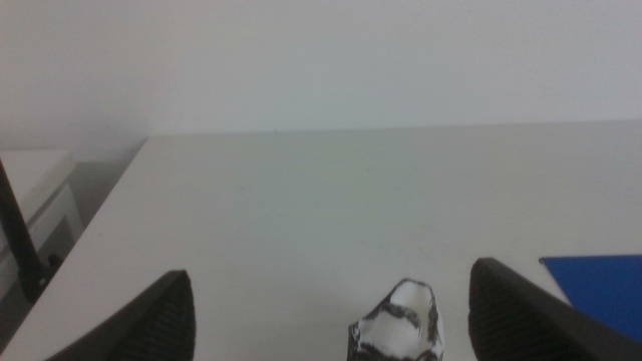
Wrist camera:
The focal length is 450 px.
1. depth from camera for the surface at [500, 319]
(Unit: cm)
10.1 centimeters or so.
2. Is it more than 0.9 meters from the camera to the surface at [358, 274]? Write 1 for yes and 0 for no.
0
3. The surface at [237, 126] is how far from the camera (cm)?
The camera is 63.7 centimeters from the surface at [237, 126].
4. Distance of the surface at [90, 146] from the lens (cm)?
The surface at [90, 146] sits about 63.9 centimeters away.
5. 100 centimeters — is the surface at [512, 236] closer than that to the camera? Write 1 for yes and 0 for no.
1
